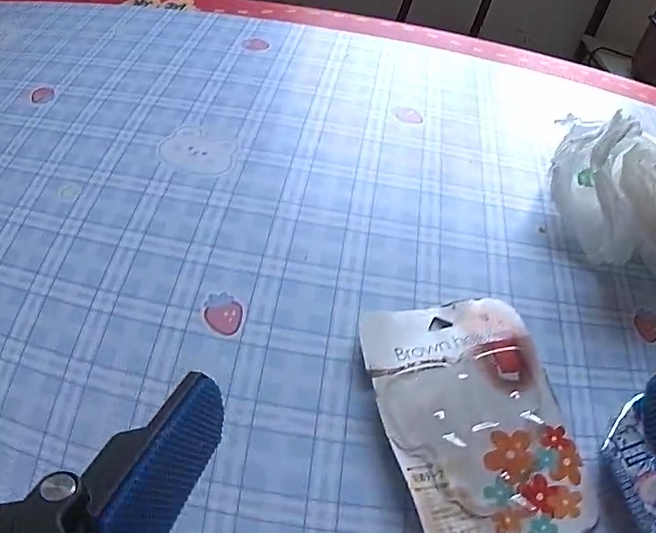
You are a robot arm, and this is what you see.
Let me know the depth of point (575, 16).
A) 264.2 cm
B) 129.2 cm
B
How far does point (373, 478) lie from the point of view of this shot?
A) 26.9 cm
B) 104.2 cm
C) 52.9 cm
A
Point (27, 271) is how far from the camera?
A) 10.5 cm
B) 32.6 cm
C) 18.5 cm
B
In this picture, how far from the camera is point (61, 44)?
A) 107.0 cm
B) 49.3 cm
B
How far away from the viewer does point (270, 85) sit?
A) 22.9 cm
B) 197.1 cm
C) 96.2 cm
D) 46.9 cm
D
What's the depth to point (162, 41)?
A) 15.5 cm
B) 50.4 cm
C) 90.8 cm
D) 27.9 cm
B
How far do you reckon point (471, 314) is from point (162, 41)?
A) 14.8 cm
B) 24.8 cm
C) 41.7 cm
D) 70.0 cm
C
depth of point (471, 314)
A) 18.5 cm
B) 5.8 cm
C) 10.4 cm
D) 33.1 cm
D
